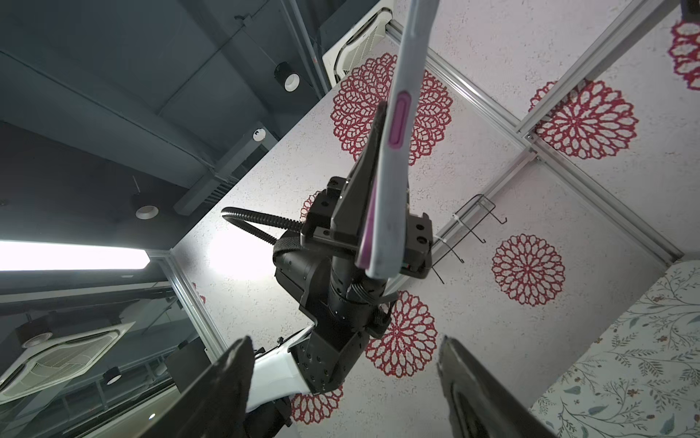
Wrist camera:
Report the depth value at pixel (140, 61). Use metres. Somewhere near 2.094 metres.
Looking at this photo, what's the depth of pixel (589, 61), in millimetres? Pixel (589, 61) sits about 435 millimetres away.
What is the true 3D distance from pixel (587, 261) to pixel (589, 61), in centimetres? About 44.3 centimetres apart.
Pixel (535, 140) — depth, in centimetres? Looks like 65.7 centimetres.
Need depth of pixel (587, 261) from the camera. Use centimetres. Estimated at 61.3 centimetres.
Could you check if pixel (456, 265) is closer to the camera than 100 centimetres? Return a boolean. True
